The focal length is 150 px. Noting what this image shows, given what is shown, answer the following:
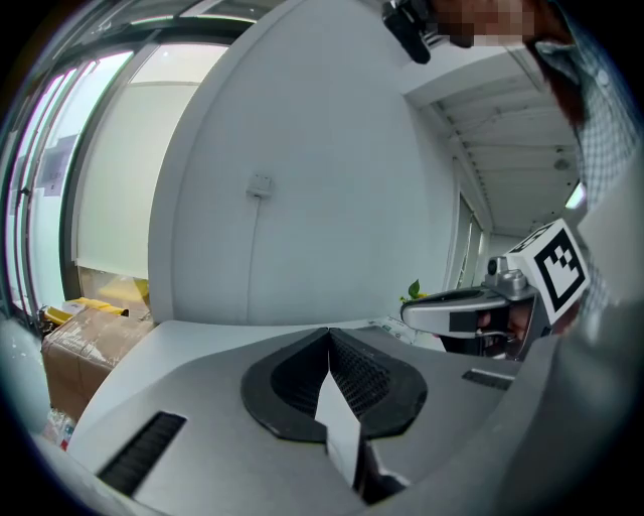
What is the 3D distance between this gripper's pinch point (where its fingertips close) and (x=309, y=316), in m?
0.610

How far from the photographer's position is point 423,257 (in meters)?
1.106

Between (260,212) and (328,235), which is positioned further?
(328,235)

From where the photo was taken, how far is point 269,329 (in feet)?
1.608

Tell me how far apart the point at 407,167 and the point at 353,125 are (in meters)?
0.478

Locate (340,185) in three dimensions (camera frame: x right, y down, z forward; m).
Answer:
(0.074, -0.330, 0.663)

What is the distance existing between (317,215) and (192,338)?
623 mm

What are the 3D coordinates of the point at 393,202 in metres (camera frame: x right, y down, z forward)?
(0.420, -0.335, 0.846)

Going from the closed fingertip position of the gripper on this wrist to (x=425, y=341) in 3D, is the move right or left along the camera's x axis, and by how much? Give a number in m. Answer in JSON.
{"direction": "right", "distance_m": 0.381}

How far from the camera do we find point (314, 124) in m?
0.557

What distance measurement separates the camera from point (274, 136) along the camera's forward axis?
0.495 m

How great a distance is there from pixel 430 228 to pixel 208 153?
58.24 inches

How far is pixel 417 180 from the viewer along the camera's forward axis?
0.949 meters

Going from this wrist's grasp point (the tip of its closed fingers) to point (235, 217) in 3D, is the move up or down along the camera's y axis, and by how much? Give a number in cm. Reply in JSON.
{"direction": "up", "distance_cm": 19.5}

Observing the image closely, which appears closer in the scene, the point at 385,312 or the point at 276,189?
the point at 276,189

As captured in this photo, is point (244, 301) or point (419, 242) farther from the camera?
point (419, 242)

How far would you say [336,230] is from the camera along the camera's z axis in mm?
683

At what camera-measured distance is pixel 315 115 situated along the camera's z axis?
0.551 metres

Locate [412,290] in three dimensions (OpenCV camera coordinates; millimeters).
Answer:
(384, 146, 607)

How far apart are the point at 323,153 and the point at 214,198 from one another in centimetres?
48.0

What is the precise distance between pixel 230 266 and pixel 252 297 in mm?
144

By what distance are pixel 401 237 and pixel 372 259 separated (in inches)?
11.58

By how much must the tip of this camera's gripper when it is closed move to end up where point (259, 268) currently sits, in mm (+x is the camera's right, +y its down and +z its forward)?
(-254, -11, 438)

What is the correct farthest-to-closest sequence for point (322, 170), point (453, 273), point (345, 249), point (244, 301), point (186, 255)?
point (453, 273) > point (345, 249) > point (322, 170) > point (244, 301) > point (186, 255)

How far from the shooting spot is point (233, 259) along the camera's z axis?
1.641 ft

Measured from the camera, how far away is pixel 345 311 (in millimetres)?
772

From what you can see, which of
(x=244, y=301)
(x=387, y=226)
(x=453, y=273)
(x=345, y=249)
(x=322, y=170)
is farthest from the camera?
(x=453, y=273)
